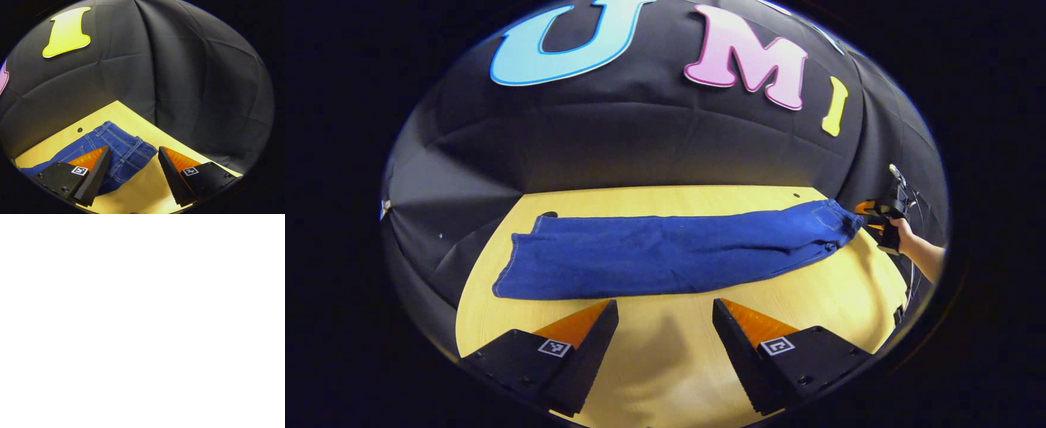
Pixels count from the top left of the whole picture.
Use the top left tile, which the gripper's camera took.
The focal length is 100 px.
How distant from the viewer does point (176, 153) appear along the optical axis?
0.366ft

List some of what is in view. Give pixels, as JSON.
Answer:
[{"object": "waist", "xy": [124, 145]}]

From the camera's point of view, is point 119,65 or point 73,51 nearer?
point 73,51

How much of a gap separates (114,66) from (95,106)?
0.659 ft

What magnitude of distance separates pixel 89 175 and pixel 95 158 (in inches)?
1.64

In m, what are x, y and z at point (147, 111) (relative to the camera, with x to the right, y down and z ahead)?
(0.028, 0.028, 0.577)

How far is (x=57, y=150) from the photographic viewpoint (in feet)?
0.668

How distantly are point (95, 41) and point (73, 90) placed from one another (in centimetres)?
20.3

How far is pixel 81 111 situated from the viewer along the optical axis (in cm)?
31.9

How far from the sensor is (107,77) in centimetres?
33.5

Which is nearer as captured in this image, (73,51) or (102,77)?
(73,51)

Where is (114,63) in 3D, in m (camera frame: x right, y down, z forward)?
(-0.102, -0.192, 0.323)

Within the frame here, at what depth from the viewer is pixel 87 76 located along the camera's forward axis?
0.875ft

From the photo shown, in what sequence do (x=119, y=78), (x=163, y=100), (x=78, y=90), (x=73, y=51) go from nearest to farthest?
(x=73, y=51), (x=78, y=90), (x=119, y=78), (x=163, y=100)

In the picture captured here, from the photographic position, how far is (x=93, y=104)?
344 mm

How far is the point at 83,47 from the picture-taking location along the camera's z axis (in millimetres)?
195

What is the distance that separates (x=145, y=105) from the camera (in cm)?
55.9

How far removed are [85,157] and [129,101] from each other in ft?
1.325
